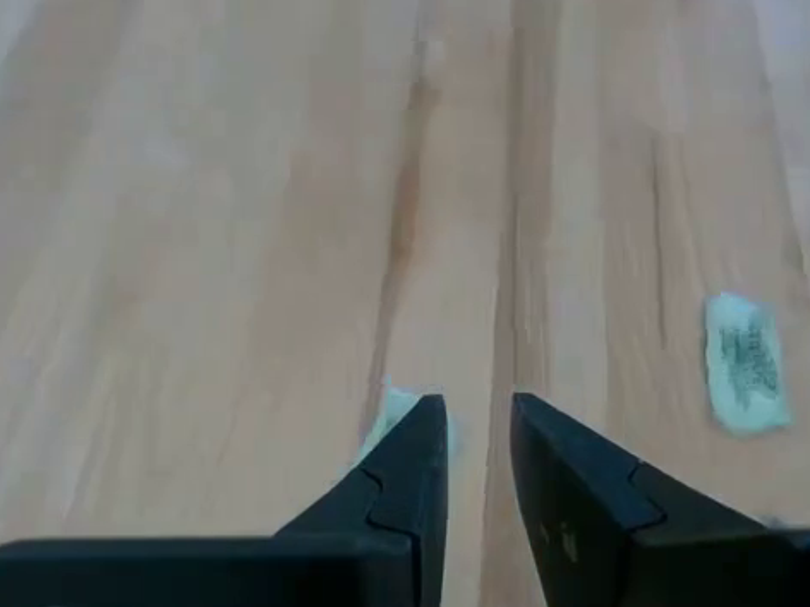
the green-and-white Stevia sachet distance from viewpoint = 8 inches
